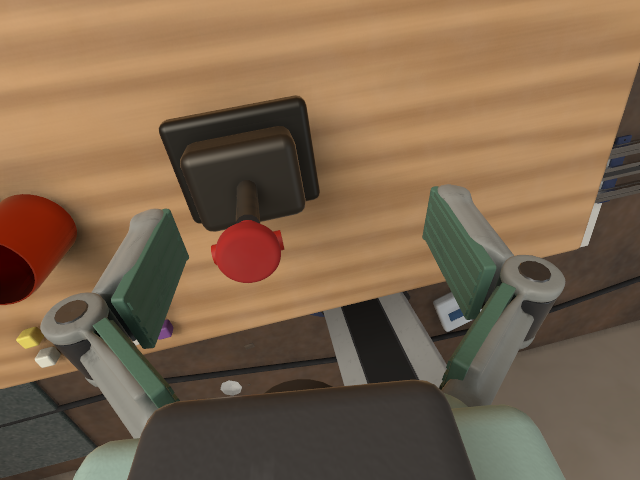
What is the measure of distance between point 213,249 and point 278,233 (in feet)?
0.123

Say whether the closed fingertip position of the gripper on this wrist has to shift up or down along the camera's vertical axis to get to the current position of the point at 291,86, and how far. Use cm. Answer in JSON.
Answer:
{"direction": "up", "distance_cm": 14.9}

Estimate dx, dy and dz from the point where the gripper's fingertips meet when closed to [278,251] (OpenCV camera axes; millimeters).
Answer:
(-17, 14, 56)

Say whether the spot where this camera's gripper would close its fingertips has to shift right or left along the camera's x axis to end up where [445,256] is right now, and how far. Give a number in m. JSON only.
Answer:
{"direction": "right", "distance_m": 0.050}

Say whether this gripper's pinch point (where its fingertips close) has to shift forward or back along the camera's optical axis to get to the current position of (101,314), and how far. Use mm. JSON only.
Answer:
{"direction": "back", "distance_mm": 46}

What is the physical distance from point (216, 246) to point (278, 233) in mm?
35

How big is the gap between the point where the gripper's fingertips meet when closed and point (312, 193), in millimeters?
212

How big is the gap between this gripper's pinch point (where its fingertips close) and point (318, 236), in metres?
0.315

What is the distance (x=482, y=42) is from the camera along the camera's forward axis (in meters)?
0.365

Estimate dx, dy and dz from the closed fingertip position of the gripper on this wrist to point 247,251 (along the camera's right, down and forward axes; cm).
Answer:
(-3.3, 1.3, 5.1)

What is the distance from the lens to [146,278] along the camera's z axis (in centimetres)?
10.5

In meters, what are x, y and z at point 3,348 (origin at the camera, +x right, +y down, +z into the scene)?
(-0.412, 0.141, 0.449)

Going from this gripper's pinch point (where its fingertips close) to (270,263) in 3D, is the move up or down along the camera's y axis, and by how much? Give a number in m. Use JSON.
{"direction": "down", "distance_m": 0.020}

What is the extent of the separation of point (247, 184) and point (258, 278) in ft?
0.306

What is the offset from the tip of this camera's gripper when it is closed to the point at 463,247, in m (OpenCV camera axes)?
(0.050, 0.009, -0.031)

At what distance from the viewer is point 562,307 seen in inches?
73.53

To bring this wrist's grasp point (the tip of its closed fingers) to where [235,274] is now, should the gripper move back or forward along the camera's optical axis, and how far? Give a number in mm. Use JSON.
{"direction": "forward", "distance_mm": 57}

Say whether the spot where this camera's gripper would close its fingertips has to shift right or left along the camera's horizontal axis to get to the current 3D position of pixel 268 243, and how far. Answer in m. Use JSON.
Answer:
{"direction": "left", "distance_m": 0.022}

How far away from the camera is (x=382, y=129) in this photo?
393 mm

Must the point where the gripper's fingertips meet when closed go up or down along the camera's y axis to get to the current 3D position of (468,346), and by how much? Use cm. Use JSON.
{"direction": "down", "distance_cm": 3.1}
